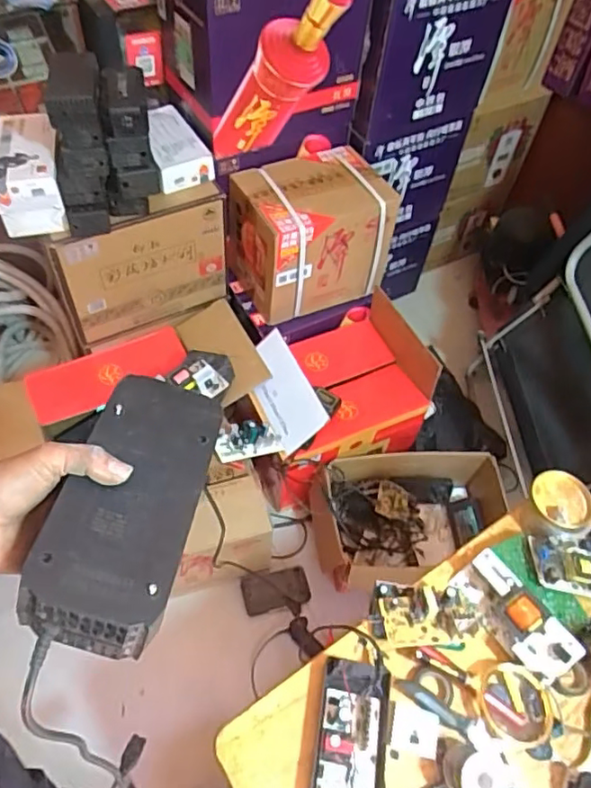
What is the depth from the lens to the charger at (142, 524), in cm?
46.3
